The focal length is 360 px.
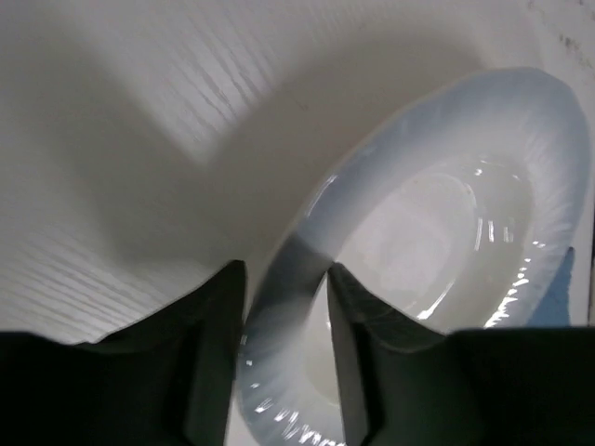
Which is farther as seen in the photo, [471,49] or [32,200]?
[471,49]

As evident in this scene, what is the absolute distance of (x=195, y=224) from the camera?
0.14 metres

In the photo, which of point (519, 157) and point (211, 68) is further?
point (519, 157)

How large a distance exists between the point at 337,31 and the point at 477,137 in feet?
0.23

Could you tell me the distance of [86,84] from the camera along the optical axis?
10.0cm

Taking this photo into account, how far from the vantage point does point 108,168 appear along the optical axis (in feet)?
0.37

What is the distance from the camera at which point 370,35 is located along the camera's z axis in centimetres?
13.4

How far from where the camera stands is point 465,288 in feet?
0.73

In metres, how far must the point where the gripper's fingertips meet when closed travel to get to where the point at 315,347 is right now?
0.05

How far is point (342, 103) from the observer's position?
0.14m

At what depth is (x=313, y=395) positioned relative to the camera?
176 mm

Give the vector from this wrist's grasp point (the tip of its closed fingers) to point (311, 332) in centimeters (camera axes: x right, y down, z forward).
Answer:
(1.1, 3.3, 2.3)

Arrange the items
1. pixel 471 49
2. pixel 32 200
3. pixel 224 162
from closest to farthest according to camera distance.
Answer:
pixel 32 200 < pixel 224 162 < pixel 471 49

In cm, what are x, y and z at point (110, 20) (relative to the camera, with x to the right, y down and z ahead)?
(-5.1, -5.6, 9.6)

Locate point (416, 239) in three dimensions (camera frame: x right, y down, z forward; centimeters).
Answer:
(6.0, 0.6, 18.8)

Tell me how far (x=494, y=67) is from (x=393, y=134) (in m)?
0.09

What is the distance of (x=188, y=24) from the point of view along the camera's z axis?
105 mm

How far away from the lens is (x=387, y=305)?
0.315 ft

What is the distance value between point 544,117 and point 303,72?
10.7cm

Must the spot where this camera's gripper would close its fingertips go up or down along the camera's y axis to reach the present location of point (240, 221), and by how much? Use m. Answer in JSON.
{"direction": "up", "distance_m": 0.019}

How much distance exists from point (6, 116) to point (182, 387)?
0.09 m

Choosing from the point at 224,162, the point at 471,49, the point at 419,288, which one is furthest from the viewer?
the point at 419,288

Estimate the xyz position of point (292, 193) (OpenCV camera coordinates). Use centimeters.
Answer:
(-0.3, -1.4, 14.9)

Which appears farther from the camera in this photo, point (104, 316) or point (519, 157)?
point (519, 157)

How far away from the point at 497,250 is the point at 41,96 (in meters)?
0.23

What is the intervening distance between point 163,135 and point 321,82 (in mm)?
59

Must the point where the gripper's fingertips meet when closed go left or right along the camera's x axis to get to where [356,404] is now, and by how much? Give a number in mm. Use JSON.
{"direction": "right", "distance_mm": 17}
